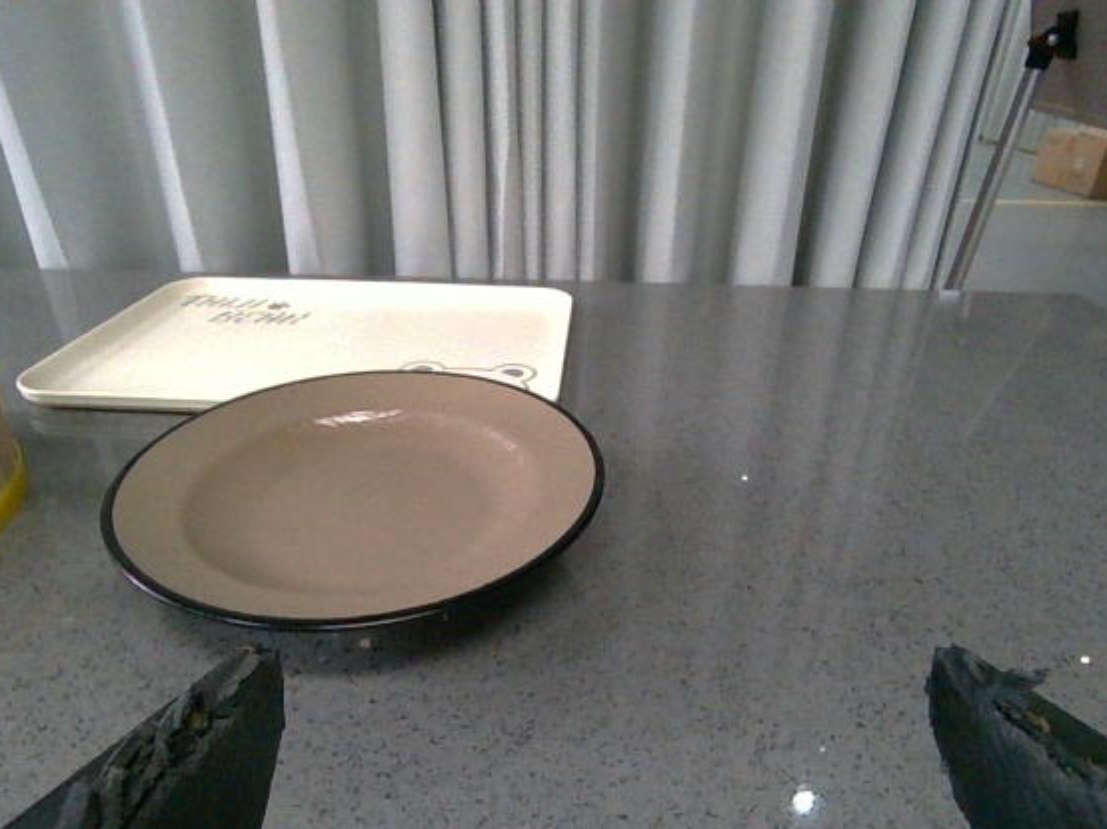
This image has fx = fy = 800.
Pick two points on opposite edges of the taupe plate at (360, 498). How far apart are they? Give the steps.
True span ≈ 21.6 cm
Edge pixels: (102, 526), (603, 473)
Apparent span = sqrt((603 - 102)^2 + (526 - 473)^2) = 504 px
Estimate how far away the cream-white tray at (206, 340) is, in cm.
61.8
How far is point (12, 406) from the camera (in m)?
0.550
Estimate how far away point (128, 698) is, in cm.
31.2
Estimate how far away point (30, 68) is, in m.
0.741
